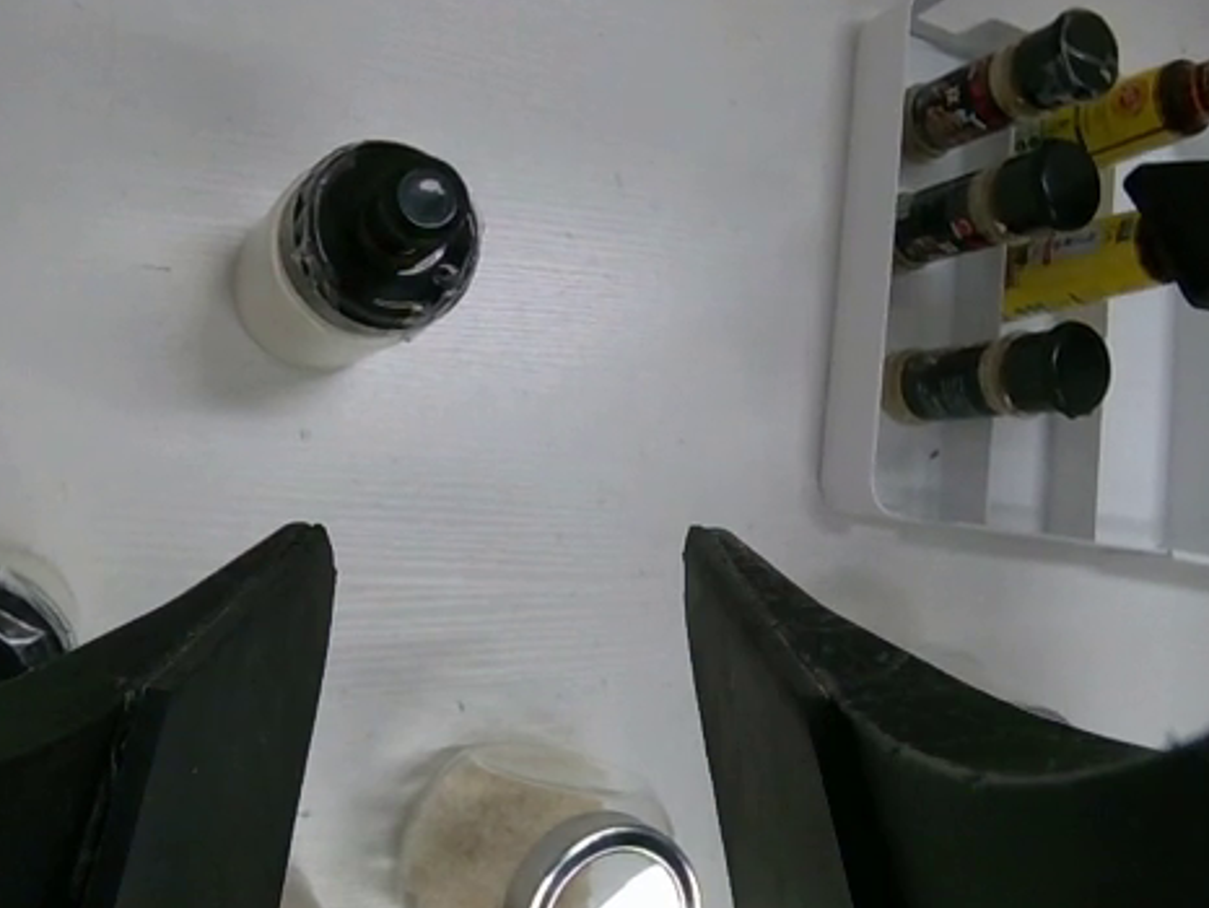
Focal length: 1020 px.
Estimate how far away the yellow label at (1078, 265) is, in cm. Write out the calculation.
Actual size ≈ 6.6 cm
Endpoints: (1006, 286), (1135, 249)
Size in pixels = sqrt((1135 - 1006)^2 + (286 - 249)^2) = 134 px
Distance from the camera = focal length * actual size / size in pixels = 1020 * 6.6 / 134 = 50.2 cm
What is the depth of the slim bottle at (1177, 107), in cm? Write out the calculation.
Actual size ≈ 3.3 cm
Endpoints: (1163, 67), (1188, 135)
Size in pixels = sqrt((1188 - 1163)^2 + (135 - 67)^2) = 72 px
Distance from the camera = focal length * actual size / size in pixels = 1020 * 3.3 / 72 = 46.8 cm
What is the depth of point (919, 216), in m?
0.491
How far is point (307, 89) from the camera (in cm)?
40.3
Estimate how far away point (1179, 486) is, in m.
0.603
